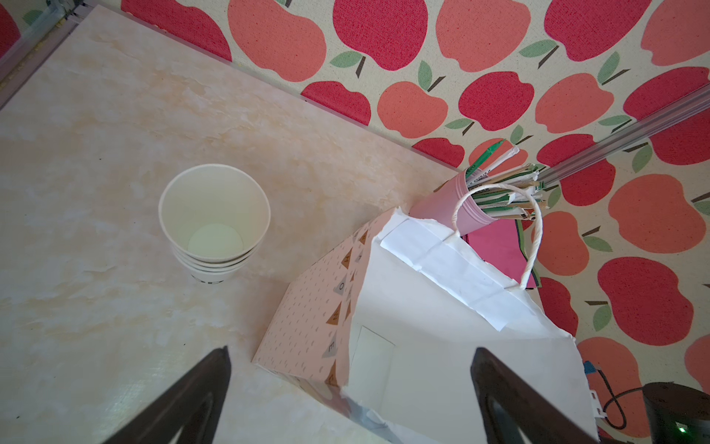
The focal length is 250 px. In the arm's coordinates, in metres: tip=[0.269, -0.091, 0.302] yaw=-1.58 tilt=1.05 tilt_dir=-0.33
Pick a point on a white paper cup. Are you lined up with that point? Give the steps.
White paper cup: pixel (213, 205)
Spot straight below the gripper: (241, 360)
Gap right in the picture: about -0.070 m
Gap up in the picture: about 0.142 m
Picture right, in the arm's axes = (cos(yaw), sin(yaw)) = (cos(-1.58), sin(-1.58)) = (-0.009, -1.000)
Picture up, in the arm's axes = (-sin(yaw), cos(yaw)) = (1.000, -0.009)
Move = gap right * picture right + gap up * picture up = -0.070 * (-0.009, -1.000) + 0.142 * (1.000, -0.009) = (0.143, 0.069) m
Target = tip + move = (0.269, -0.091) + (0.143, 0.069) = (0.412, -0.022) m
Length of the move = sqrt(0.143^2 + 0.069^2) = 0.159 m
Lined up (within 0.02 m)? 0.159 >= 0.02, so no
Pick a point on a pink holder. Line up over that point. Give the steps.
Pink holder: pixel (437, 205)
Spot straight below the gripper: (241, 360)
Gap right in the picture: about 0.310 m
Gap up in the picture: about 0.255 m
Picture right, in the arm's axes = (cos(yaw), sin(yaw)) = (cos(-1.58), sin(-1.58)) = (-0.009, -1.000)
Picture up, in the arm's axes = (-sin(yaw), cos(yaw)) = (1.000, -0.009)
Move = gap right * picture right + gap up * picture up = 0.310 * (-0.009, -1.000) + 0.255 * (1.000, -0.009) = (0.252, -0.312) m
Target = tip + move = (0.269, -0.091) + (0.252, -0.312) = (0.521, -0.403) m
Length of the move = sqrt(0.252^2 + (-0.312)^2) = 0.401 m
Already lined up (within 0.02 m)? 0.401 >= 0.02, so no
